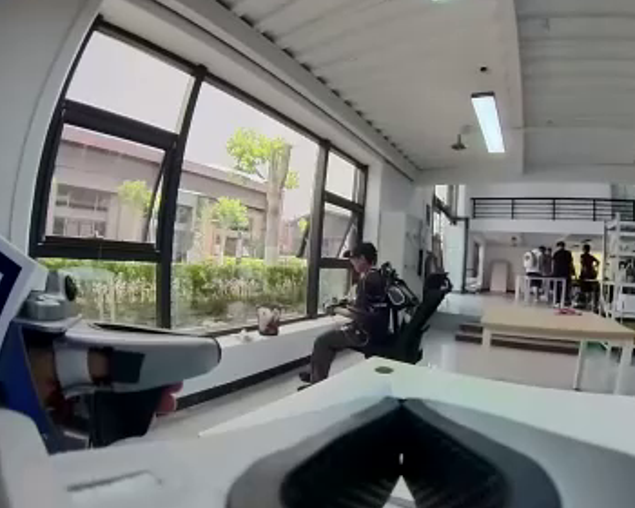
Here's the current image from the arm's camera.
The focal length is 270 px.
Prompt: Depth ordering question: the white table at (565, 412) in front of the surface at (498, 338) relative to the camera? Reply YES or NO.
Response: YES

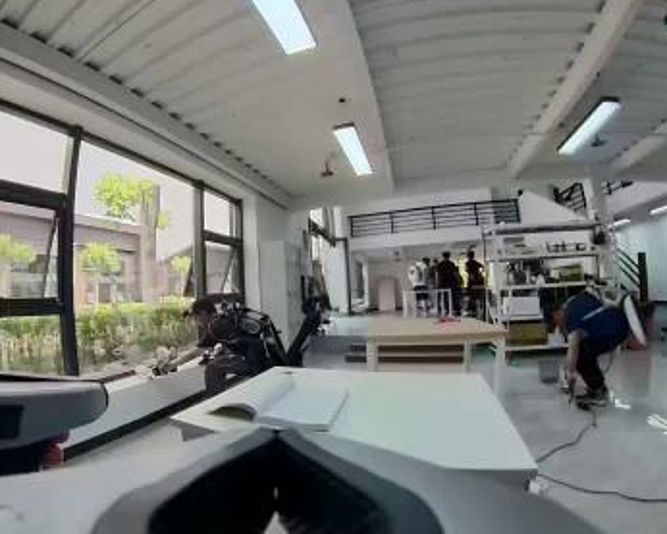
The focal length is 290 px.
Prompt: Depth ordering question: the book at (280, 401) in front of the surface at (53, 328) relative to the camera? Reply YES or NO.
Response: YES

